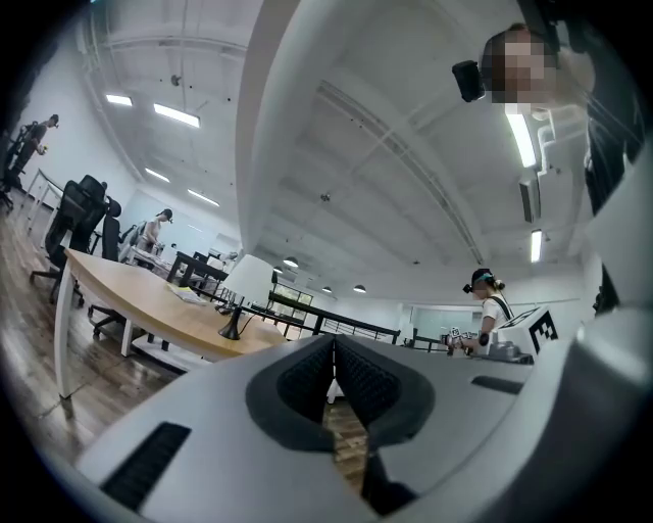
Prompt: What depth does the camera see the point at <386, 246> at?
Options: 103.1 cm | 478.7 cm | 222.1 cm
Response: 478.7 cm

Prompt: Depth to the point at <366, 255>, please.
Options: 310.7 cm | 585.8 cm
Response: 585.8 cm

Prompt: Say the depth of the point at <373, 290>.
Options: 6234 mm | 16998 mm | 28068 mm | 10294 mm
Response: 6234 mm

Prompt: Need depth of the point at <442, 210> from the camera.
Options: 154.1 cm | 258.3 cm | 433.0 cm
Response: 258.3 cm

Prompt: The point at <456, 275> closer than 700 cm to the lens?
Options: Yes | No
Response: Yes

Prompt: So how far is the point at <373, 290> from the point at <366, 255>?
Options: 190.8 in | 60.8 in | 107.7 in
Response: 60.8 in

